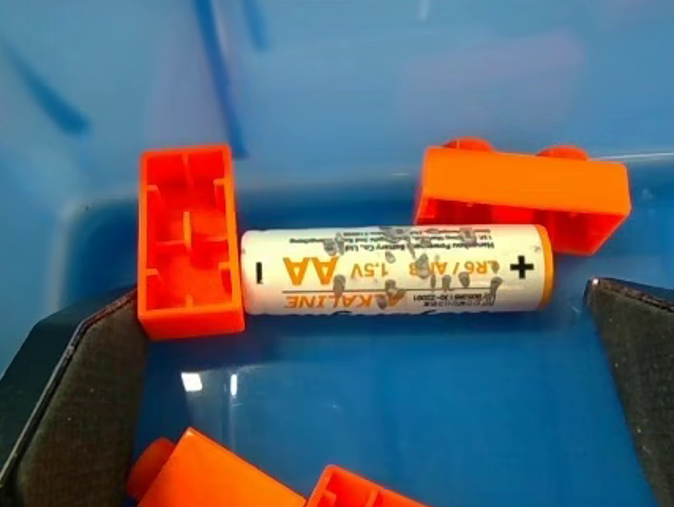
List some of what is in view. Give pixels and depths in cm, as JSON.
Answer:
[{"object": "battery", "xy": [395, 272], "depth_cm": 10.7}]

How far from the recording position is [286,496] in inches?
3.46

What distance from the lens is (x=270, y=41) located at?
99mm

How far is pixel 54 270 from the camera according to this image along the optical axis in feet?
0.373

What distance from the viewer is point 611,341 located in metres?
0.097

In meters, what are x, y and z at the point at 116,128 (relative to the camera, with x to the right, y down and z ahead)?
(-0.040, -0.022, 0.109)

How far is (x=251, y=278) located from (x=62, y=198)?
4.4cm

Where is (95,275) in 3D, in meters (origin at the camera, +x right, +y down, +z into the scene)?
(-0.046, 0.004, 0.116)

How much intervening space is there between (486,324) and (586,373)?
0.018 m

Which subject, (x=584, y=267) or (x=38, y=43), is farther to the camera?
(x=584, y=267)

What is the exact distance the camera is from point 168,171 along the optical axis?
0.363 feet

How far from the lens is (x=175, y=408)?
0.347 ft

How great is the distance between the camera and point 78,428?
0.068 meters

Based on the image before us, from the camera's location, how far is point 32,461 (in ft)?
0.190

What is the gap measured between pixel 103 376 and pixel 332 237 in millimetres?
46

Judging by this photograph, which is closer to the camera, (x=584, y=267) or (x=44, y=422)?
(x=44, y=422)

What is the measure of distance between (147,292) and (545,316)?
2.78 inches

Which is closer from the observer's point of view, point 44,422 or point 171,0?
point 44,422
